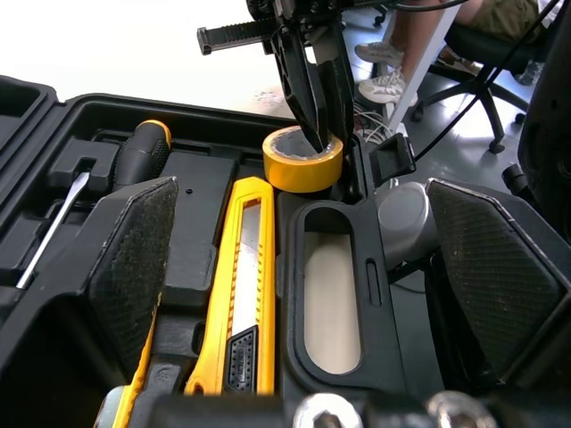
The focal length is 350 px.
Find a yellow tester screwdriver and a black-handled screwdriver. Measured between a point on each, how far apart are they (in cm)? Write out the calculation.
Yellow tester screwdriver: at (235, 363), depth ~ 14.7 cm
Black-handled screwdriver: at (141, 158), depth ~ 20.2 cm
Offset across the image ~ 11.3 cm
Depth offset = 20.2 - 14.7 = 5.5 cm
Total distance = sqrt(offset across the image**2 + depth offset**2) = sqrt(11.3**2 + 5.5**2) = 12.6 cm
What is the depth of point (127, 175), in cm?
19.4
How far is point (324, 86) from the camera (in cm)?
20.6
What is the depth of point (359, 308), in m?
0.17
